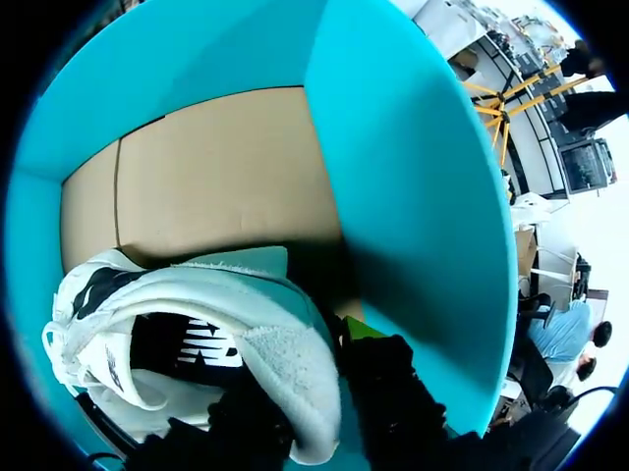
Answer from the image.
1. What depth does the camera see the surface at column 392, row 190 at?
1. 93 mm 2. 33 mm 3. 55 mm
1
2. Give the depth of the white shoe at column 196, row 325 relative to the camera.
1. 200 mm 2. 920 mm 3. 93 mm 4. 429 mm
3
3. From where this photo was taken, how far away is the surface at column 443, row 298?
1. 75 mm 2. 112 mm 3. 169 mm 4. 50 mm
1
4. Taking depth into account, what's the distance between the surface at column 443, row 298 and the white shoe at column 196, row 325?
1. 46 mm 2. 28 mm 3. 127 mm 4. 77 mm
3
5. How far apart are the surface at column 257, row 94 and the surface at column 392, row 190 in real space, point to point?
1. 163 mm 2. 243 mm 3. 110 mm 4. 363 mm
1
